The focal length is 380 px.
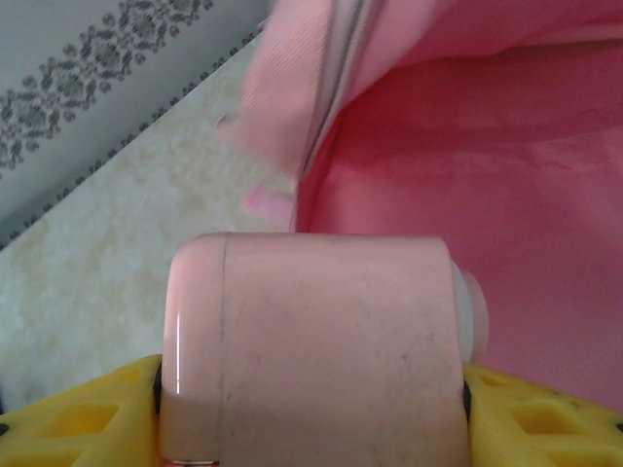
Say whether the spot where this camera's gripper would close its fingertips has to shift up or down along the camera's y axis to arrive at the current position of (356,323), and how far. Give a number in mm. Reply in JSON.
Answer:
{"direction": "up", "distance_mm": 19}

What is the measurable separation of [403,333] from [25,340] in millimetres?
466

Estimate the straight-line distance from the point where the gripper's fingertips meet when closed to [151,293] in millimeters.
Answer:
329

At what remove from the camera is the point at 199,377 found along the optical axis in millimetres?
70

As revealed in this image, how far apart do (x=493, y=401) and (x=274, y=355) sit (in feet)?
0.14

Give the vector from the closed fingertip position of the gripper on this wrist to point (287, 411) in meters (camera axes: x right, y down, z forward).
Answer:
(-0.005, -0.004, -0.024)

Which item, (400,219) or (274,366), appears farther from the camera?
(400,219)

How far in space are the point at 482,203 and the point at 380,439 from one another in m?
0.21

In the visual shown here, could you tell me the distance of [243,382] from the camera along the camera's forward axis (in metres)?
0.07

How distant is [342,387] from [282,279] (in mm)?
23

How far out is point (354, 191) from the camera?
264 mm

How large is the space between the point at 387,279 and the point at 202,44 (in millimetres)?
575

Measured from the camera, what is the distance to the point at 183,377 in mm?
71

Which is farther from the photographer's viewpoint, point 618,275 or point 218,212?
point 218,212

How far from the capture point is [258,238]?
0.08 meters

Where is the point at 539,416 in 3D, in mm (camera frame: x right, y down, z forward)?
(39, 30, 64)

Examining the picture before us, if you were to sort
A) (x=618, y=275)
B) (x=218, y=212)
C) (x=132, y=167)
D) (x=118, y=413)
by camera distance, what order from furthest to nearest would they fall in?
(x=132, y=167), (x=218, y=212), (x=618, y=275), (x=118, y=413)

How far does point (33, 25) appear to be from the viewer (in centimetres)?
41.8

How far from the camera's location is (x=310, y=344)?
0.07m

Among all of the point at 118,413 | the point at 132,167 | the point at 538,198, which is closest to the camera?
the point at 118,413

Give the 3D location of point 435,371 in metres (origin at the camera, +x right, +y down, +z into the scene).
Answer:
(0.023, 0.025, 0.071)

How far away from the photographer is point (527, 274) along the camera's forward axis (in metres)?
0.22

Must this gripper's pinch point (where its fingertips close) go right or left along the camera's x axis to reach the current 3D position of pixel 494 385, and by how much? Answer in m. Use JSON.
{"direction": "right", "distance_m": 0.036}

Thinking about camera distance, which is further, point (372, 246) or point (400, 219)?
point (400, 219)

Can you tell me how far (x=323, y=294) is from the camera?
75mm

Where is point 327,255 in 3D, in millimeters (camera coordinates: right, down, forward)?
(3, 4, 78)
